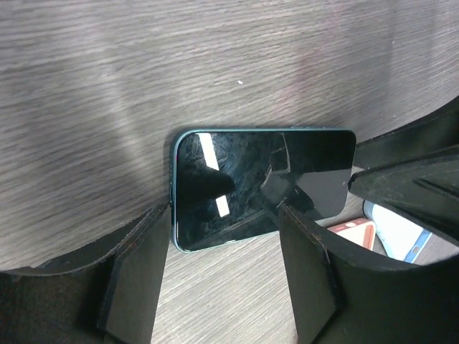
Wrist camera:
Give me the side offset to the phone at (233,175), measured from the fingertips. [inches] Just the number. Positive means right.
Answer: 0.2
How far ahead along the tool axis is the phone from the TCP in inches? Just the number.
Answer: 0.9
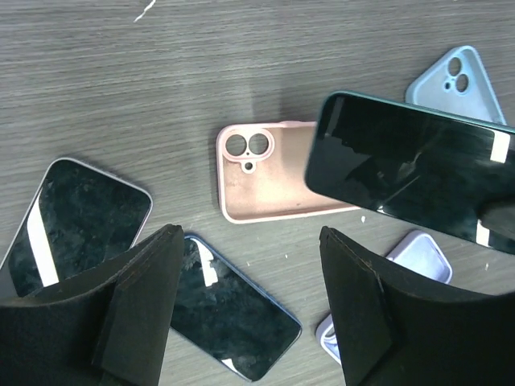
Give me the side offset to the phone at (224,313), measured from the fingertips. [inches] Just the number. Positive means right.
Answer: -1.0
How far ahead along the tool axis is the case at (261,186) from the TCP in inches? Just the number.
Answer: 3.4
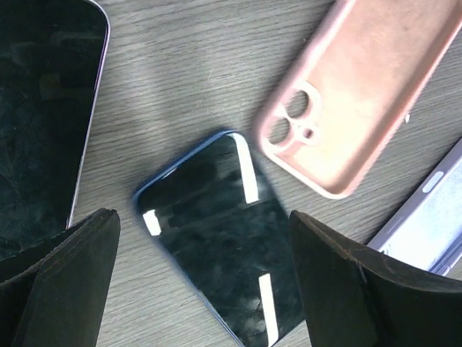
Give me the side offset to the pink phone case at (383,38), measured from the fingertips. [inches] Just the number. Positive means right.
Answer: 4.1
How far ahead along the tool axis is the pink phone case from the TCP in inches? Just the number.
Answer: 4.1
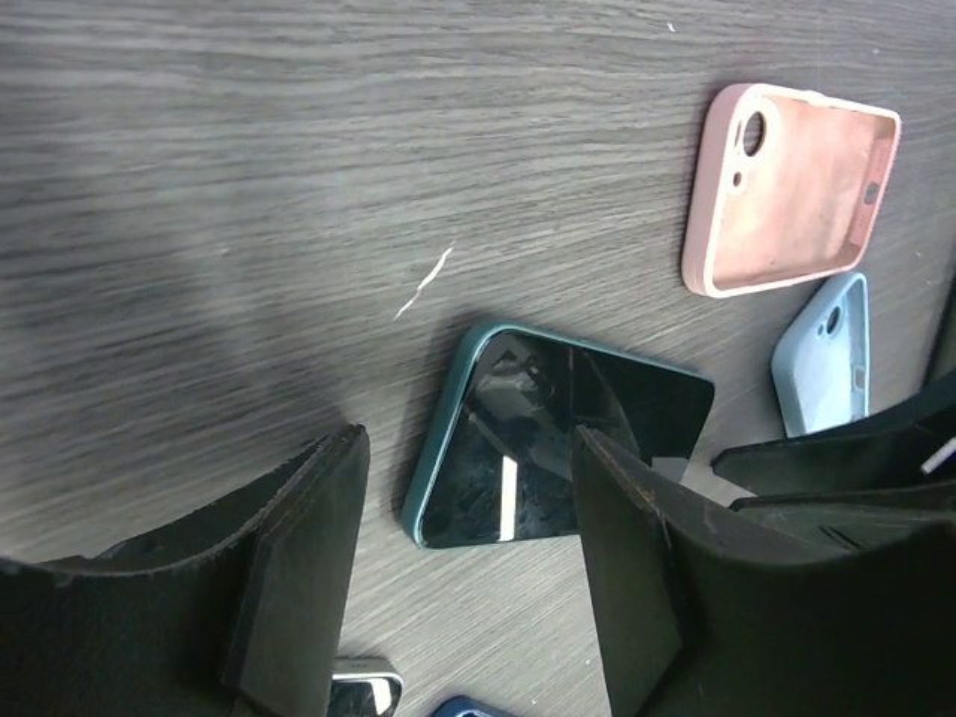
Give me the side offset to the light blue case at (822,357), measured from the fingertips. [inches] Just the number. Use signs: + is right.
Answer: 7.9
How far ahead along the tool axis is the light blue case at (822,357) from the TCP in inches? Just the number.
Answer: 5.2
